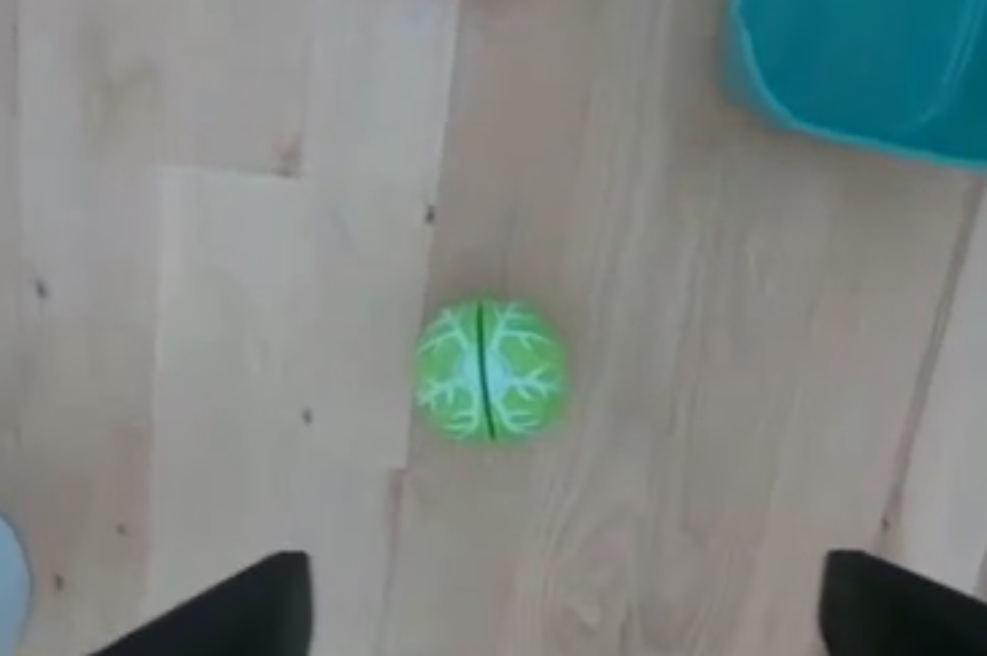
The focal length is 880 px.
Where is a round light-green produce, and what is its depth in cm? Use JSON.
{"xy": [489, 372], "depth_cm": 27.9}
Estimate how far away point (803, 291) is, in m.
0.314
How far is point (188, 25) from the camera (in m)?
0.280
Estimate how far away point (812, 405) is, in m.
0.326
